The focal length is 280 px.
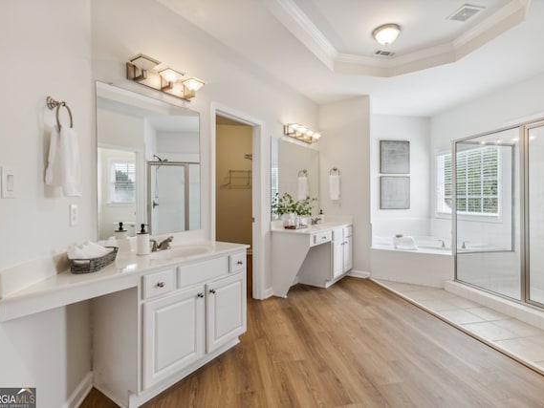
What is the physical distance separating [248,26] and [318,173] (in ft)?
8.50

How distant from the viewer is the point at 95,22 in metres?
1.83

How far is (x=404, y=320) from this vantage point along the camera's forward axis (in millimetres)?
2758

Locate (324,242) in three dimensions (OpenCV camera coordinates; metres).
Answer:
(0.68, 0.49, 3.58)

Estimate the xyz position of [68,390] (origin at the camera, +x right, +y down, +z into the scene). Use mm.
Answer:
(-1130, 1037, 1604)

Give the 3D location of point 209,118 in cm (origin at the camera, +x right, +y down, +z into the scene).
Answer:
(-58, -80, 266)

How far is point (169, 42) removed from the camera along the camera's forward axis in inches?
91.3

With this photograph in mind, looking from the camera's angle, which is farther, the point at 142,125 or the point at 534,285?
the point at 534,285

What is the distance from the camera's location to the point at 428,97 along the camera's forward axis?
168 inches

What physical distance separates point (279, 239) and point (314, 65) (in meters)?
2.11

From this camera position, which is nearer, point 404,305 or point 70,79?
point 70,79

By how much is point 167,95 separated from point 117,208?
99 centimetres

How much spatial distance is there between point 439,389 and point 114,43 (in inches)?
122

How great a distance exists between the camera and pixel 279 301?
333cm

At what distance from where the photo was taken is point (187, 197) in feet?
8.12

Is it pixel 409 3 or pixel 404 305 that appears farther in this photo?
pixel 404 305

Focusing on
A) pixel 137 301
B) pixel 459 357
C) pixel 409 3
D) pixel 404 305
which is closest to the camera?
pixel 137 301

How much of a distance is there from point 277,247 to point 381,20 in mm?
2665

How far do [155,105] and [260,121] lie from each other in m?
1.38

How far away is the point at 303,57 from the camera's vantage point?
312 cm

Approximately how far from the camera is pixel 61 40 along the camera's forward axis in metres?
1.55

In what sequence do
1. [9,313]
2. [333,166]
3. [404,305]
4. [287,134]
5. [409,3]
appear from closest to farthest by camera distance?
[9,313] → [409,3] → [404,305] → [287,134] → [333,166]

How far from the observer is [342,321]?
2.77 m
